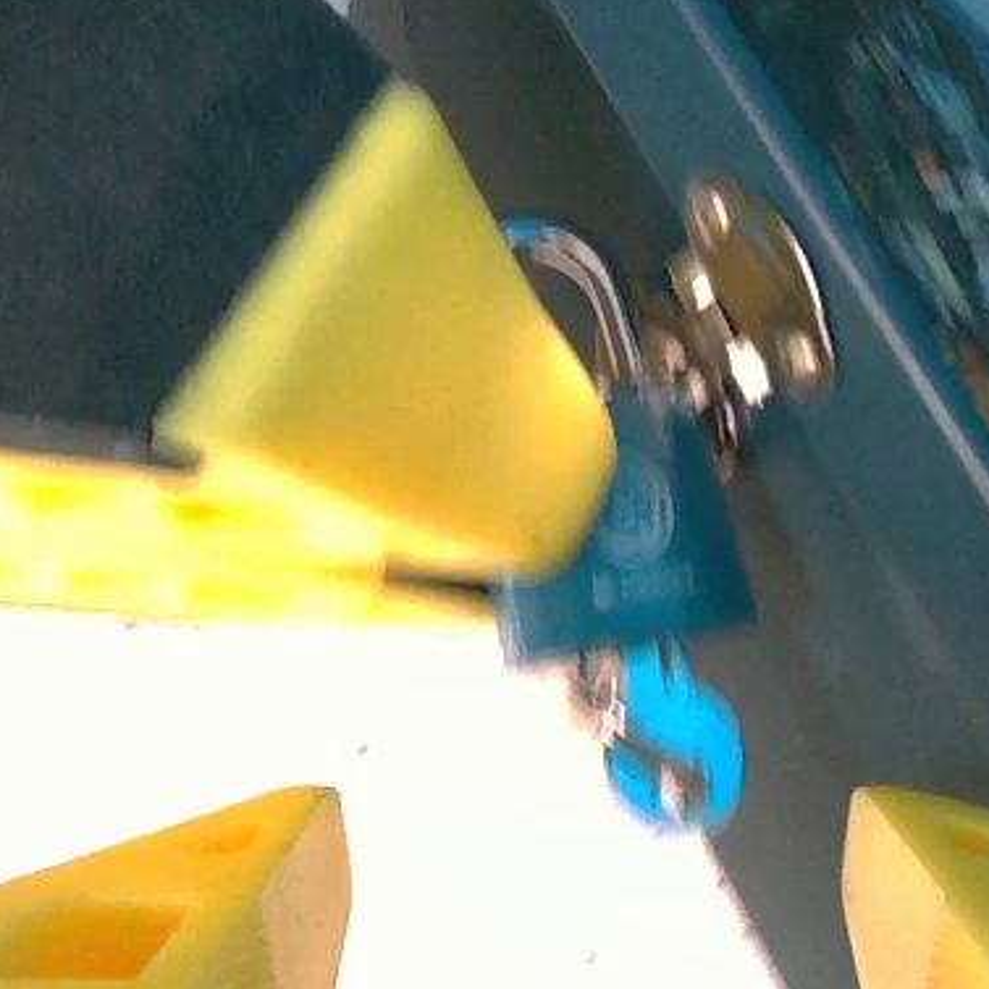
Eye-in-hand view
**Gripper needs clearance from the metal hasp at (x=751, y=331). Right or left?**
left

**up or down in the image to move the gripper away from the small blue padlock at (x=649, y=546)?**
down

**Which direction in the image, down or up, should the metal hasp at (x=751, y=331) be moved toward the small blue padlock at (x=649, y=546)?**
down

